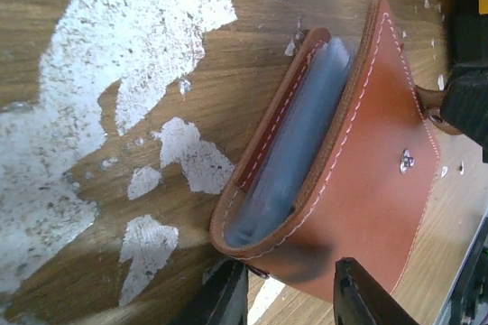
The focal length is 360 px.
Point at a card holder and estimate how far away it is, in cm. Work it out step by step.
Location: (359, 204)
Endpoints: (288, 283), (402, 49)
Span in pixels = sqrt((402 - 288)^2 + (283 - 49)^2) = 260 px
Physical span: about 7.4 cm
Distance from the camera = focal length * physical span / span in pixels = 360 * 7.4 / 260 = 10.2 cm
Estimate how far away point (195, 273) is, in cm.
8.6
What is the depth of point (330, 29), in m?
0.122
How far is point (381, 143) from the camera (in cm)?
10.6
